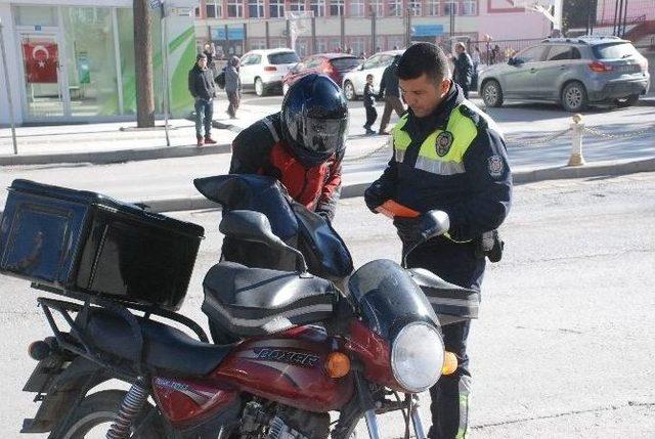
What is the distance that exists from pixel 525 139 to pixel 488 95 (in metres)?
7.83

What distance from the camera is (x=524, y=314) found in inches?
224

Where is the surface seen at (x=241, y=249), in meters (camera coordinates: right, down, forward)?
(-0.30, 0.10, 2.81)

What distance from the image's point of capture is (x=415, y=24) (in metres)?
72.9

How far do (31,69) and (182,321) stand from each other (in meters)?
18.8

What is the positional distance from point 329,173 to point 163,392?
1294 mm

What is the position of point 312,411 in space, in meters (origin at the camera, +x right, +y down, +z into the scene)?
(-0.04, 0.57, 2.38)

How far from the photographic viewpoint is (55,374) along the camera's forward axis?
9.96 ft

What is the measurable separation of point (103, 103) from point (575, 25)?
76.0 feet

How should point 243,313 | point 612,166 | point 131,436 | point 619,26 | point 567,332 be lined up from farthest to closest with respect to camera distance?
point 619,26, point 612,166, point 567,332, point 131,436, point 243,313

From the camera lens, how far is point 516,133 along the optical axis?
1652cm

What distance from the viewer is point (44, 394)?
3.04 metres

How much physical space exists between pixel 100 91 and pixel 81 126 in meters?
1.35

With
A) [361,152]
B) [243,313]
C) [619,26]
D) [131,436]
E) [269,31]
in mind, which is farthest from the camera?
[269,31]

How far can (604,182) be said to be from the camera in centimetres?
1116

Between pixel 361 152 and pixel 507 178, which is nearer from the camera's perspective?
pixel 507 178

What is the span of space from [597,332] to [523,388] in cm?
112

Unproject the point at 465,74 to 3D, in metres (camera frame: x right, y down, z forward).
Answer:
(3.69, -3.90, 21.44)

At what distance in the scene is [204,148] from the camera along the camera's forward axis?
15469 millimetres

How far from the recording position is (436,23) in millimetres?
73250

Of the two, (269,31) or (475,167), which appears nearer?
(475,167)

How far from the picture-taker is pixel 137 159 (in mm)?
15234

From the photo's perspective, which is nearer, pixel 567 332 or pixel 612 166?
pixel 567 332
